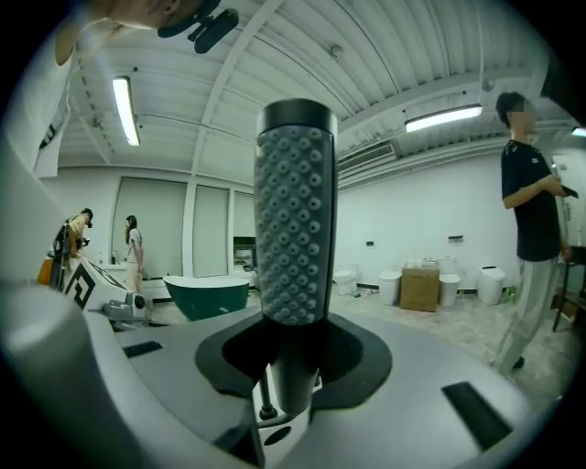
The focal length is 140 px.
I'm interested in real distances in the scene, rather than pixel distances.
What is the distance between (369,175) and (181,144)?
3620 mm

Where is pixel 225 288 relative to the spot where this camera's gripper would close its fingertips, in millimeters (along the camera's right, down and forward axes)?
(-924, 638, 1543)

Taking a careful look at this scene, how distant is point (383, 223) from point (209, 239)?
382.9 cm

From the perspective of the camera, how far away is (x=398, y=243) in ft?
7.930

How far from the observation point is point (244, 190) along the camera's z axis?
3357mm

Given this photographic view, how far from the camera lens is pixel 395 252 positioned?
245.7 cm

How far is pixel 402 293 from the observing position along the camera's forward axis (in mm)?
1698

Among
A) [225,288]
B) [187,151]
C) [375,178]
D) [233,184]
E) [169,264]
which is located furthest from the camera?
[233,184]

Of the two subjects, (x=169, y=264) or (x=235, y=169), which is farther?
(x=235, y=169)

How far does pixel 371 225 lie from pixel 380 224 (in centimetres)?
20.8

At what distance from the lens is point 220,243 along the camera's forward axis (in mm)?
2956

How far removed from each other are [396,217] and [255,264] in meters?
3.602

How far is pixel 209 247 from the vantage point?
2785 mm

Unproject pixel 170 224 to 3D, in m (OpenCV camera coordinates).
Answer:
(-2.604, -0.230, 2.285)

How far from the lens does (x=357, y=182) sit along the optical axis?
3070 millimetres

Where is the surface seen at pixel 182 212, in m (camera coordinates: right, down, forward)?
(-2.442, -0.515, 2.463)

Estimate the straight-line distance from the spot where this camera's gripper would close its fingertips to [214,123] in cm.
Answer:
249.0

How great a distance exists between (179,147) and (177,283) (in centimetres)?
229.9

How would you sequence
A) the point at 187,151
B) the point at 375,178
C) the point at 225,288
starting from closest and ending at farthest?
the point at 225,288 → the point at 187,151 → the point at 375,178

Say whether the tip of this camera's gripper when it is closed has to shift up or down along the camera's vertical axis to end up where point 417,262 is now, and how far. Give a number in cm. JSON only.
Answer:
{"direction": "down", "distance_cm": 35.3}

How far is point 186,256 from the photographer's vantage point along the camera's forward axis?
2.347m

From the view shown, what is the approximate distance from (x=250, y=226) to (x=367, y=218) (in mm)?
2911

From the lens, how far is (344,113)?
149.4 cm

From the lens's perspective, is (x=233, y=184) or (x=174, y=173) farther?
(x=233, y=184)

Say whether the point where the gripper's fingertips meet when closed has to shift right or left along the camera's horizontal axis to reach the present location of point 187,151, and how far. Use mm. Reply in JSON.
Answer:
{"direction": "left", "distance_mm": 2019}

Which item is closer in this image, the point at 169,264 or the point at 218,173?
the point at 169,264

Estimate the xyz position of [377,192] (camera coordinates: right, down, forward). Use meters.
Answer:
(1.831, -0.968, 2.763)
